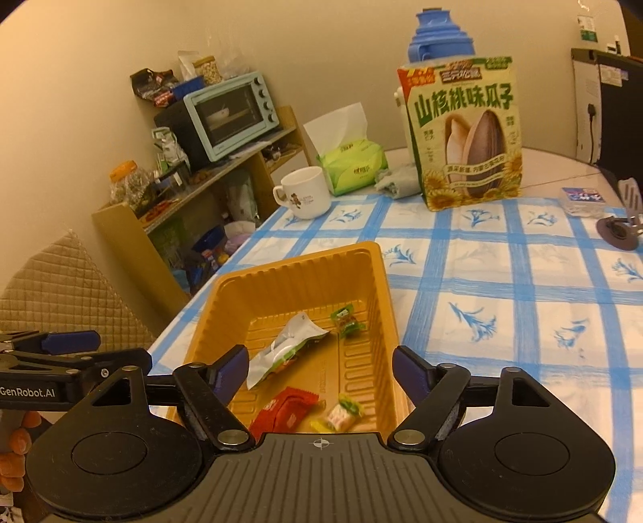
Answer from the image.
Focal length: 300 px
Could you estimate how much farther the spot at column 229, row 52 is from the camera than the spot at column 297, row 509, in centimeters?
Answer: 96.5 cm
How much further from the camera does the spot at column 162, row 234 appear to be than the spot at column 435, row 77, in centimeters?
Answer: 82.3 cm
Would you say the spot at column 431, row 291 or the spot at column 234, row 82 is farther from the camera?
Answer: The spot at column 234, row 82
Estimate depth: the spot at column 211, row 194. Use centimeters.
Answer: 138.1 cm
From the spot at column 211, row 194, how far is the spot at column 229, row 52, in centimeters?
Answer: 70.9 cm
